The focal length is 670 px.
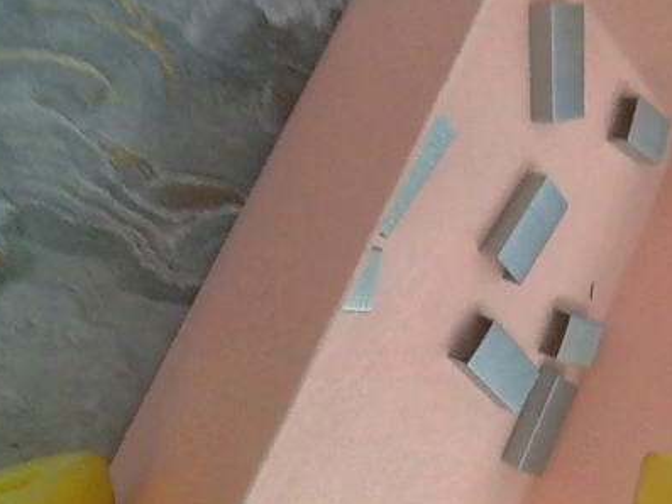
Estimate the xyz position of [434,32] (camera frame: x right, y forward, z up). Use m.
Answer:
(0.013, 0.089, 0.030)

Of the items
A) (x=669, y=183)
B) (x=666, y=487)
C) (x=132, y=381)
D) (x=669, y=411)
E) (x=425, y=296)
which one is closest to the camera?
(x=666, y=487)

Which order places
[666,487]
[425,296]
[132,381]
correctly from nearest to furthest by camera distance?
1. [666,487]
2. [132,381]
3. [425,296]

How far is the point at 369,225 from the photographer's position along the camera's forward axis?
8.1 cm

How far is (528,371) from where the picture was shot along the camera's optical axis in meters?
0.166

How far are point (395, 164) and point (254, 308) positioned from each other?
29 mm

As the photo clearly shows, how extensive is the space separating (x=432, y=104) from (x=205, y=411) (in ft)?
0.169

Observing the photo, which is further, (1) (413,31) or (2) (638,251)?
(2) (638,251)

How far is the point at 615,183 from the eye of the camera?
0.576ft

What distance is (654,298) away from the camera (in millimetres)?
177

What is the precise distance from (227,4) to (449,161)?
0.057m

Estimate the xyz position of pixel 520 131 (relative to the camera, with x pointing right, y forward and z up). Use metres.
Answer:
(0.042, 0.150, 0.028)

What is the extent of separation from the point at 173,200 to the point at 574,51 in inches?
3.84

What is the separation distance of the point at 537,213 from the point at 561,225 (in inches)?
0.72

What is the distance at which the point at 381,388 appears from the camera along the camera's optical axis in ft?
0.471

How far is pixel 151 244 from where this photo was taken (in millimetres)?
109

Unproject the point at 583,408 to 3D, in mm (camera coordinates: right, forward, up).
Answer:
(69, 182, -44)

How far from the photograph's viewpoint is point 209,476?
85mm

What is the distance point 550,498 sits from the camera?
0.591 ft

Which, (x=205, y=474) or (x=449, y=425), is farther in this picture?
(x=449, y=425)

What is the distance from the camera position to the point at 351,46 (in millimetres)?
109

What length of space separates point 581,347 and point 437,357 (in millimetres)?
50

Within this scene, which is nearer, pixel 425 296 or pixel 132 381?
pixel 132 381
